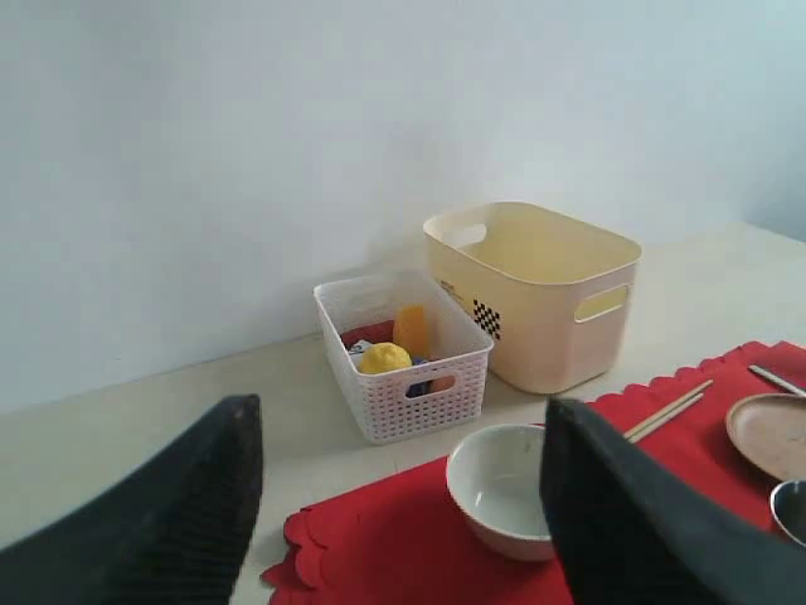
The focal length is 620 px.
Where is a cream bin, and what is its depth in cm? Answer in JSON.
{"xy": [542, 295], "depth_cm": 61.4}
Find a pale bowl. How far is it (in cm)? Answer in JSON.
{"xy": [499, 485], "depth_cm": 54.2}
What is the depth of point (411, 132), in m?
0.758
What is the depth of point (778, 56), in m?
0.968
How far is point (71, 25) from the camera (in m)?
0.566
